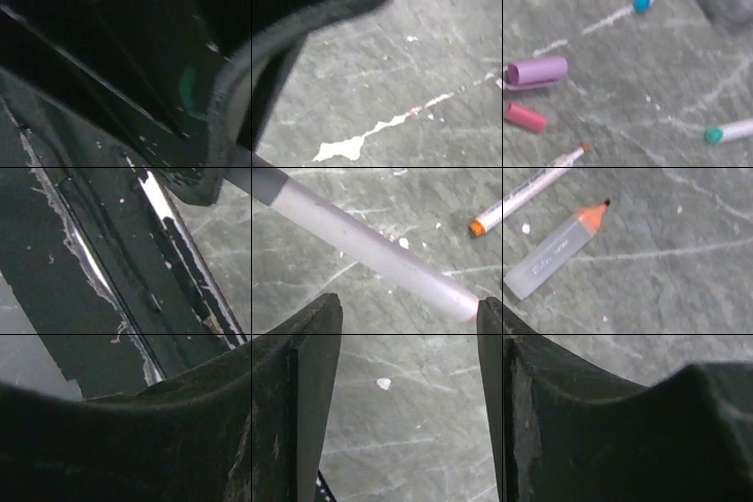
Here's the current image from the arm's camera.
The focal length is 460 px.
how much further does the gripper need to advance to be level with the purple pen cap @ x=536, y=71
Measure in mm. 228
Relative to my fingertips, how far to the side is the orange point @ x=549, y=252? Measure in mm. right: 98
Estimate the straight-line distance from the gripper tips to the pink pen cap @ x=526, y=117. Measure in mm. 237
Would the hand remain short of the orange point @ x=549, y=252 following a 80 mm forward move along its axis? Yes.
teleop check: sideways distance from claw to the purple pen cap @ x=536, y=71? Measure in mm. right: 84
